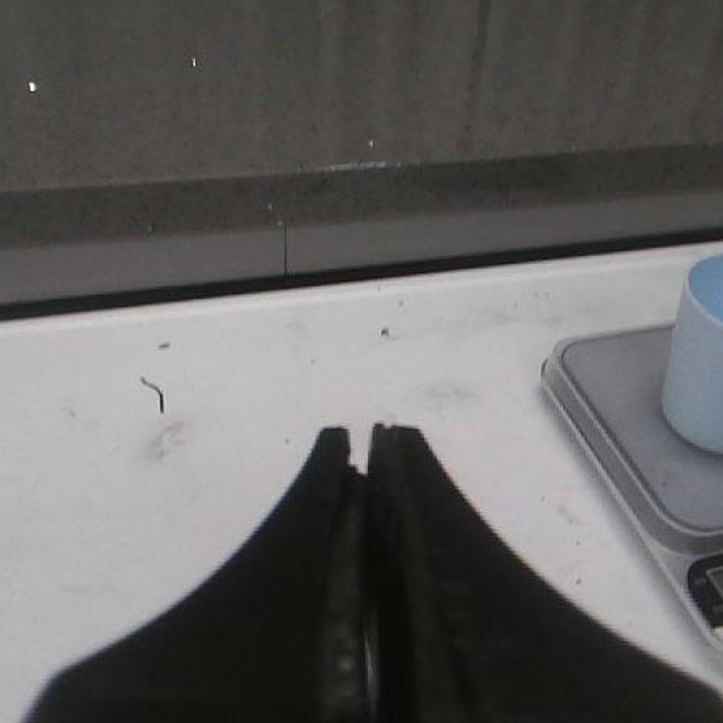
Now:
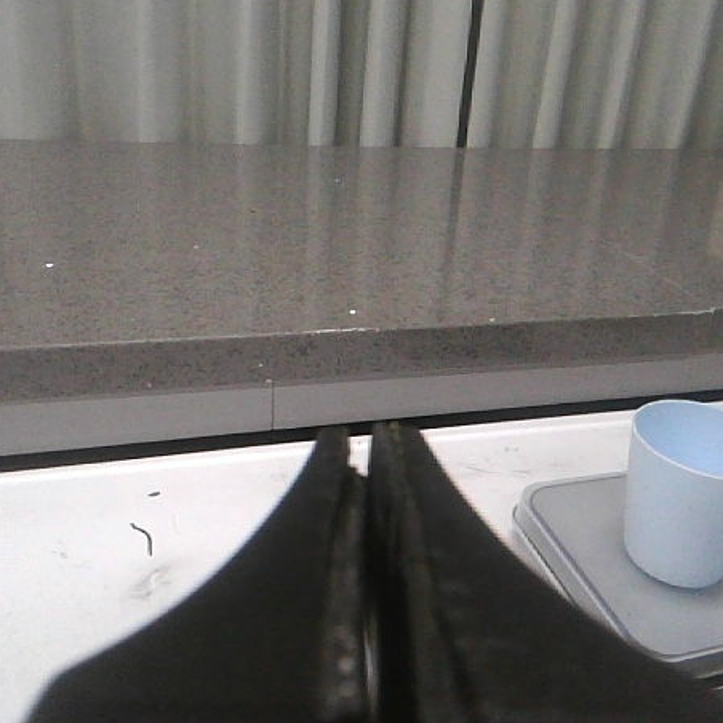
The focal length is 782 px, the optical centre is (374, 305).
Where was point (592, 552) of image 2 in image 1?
[627, 415]
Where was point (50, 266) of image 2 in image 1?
[33, 88]
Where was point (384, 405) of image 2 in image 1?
[408, 244]
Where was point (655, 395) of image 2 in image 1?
[704, 231]
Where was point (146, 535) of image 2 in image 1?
[157, 391]
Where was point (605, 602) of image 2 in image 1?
[639, 470]
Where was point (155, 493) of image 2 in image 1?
[166, 344]
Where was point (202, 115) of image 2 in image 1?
out of view
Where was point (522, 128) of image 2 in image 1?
out of view
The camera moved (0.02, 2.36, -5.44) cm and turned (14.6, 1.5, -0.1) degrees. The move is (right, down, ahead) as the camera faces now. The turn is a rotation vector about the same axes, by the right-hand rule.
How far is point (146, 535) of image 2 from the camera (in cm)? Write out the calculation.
Same point in image 1: (157, 391)
Lens distortion: small
Corrected for the turn = (157, 391) rotated by (-14.6, -1.5, 0.1) degrees = (120, 604)
Shift in y = 604 − 535 = 69 px
Pixels from centre = 604 − 305 = 299 px
Depth = (focal length × move down − pixels from centre × move ahead) ÷ shift = (782 × 2.36 − 299 × (-5.44)) ÷ 69 = (1845.52 − (-1626.56)) ÷ 69 = 3472.08 ÷ 69 = 50.3 cm
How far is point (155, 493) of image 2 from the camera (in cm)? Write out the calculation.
Same point in image 1: (166, 344)
Lens distortion: small
Corrected for the turn = (166, 344) rotated by (-14.6, -1.5, 0.1) degrees = (133, 552)
Shift in y = 552 − 493 = 59 px
Pixels from centre = 552 − 305 = 247 px
Depth = (focal length × move down − pixels from centre × move ahead) ÷ shift = (782 × 2.36 − 247 × (-5.44)) ÷ 59 = (1845.52 − (-1343.68)) ÷ 59 = 3189.2 ÷ 59 = 54.1 cm
